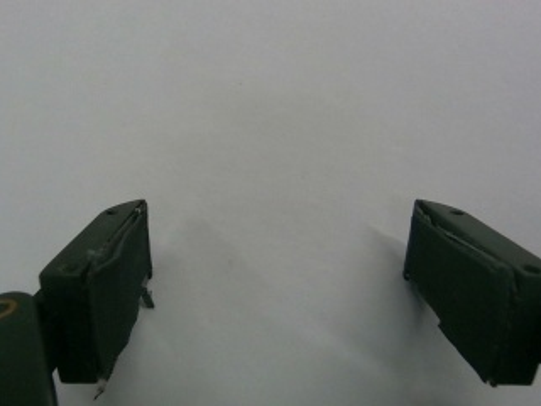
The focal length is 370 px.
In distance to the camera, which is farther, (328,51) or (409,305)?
(328,51)

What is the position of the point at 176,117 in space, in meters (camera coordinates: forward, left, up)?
(0.136, 0.035, 0.032)

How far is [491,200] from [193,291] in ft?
0.34

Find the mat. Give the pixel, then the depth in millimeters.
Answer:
[229,102], 140 millimeters

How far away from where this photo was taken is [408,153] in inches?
5.29

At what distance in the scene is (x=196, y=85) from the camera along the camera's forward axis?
0.472 feet

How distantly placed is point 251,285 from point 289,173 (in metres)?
0.04

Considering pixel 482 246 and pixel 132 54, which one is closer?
pixel 482 246

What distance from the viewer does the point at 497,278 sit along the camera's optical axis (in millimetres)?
67

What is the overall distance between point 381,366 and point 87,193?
10.5 cm

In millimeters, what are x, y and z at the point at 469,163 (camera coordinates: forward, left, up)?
(134, -70, 14)

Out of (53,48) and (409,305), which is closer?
(409,305)

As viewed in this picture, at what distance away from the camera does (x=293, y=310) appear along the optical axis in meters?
0.11

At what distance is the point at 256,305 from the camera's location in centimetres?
10.8

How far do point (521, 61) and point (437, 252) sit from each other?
12.6 centimetres

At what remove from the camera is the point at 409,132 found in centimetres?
13.9

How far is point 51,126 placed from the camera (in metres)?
0.13

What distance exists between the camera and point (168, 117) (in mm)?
136
